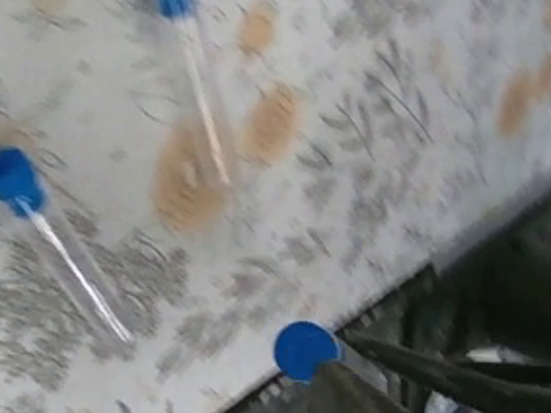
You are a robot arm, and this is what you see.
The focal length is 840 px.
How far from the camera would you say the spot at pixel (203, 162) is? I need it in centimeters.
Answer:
About 28.8cm
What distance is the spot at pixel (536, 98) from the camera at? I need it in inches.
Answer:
About 20.2in
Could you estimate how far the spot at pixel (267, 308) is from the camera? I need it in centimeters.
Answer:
About 34.7cm
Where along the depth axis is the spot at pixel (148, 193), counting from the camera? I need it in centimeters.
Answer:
About 27.1cm
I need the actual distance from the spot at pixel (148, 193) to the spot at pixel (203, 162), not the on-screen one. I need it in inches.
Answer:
About 1.0in
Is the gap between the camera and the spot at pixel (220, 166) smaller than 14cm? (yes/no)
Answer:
No
